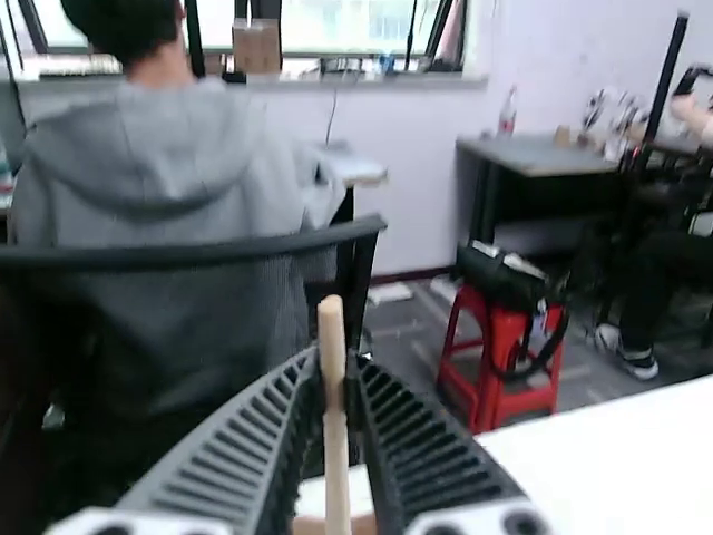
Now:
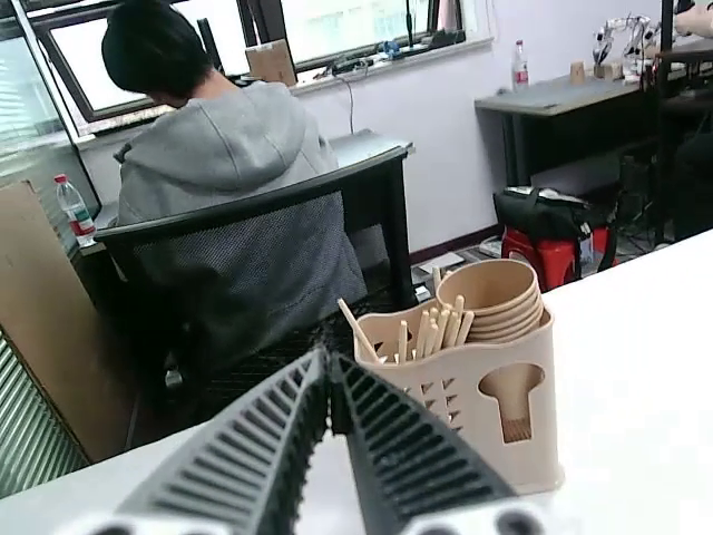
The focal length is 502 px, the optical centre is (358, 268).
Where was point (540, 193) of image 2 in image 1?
[505, 259]
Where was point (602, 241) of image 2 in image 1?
[554, 320]
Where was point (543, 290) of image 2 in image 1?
[486, 359]
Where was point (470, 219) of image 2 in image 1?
[428, 252]
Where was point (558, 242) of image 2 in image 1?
[512, 313]
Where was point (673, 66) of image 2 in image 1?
[652, 155]
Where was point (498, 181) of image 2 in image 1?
[463, 223]
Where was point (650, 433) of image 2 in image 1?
out of view
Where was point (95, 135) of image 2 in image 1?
[40, 77]
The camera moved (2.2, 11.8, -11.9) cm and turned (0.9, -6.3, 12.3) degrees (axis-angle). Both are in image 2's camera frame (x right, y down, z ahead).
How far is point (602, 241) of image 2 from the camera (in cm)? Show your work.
Match in image 1: (554, 320)
Lens distortion: small
Without the rotation = (554, 320) rotated by (-0.9, 6.3, -12.3) degrees = (629, 279)
Disparity in y = 279 - 241 = 38 px
Pixels from centre = 279 - 268 = 11 px
Depth = (focal length × move down - pixels from centre × move ahead) / disparity = (502 × 11.8 - 11 × (-11.9)) / 38 = (5923.6 - (-130.9)) / 38 = 6054.5 / 38 = 159.3 cm
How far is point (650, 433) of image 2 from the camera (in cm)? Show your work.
Match in image 1: out of view, so can't triangulate
Estimated depth ≈ 44.0 cm
